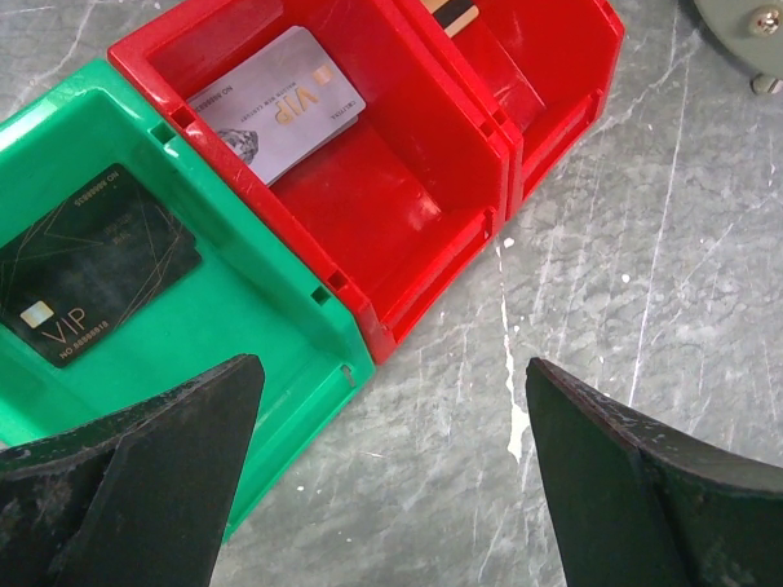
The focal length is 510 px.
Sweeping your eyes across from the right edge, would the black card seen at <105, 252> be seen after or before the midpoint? after
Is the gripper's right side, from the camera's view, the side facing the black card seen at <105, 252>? no
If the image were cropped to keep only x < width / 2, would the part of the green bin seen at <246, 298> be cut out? no
